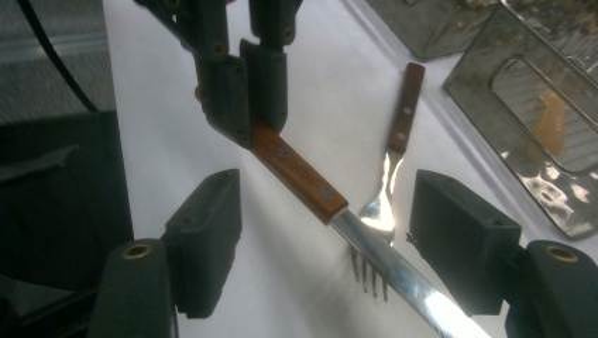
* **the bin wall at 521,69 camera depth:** 20 cm
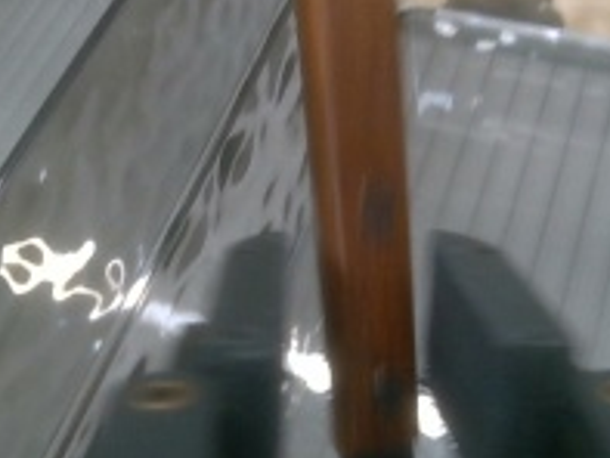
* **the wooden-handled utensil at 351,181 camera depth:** 9 cm
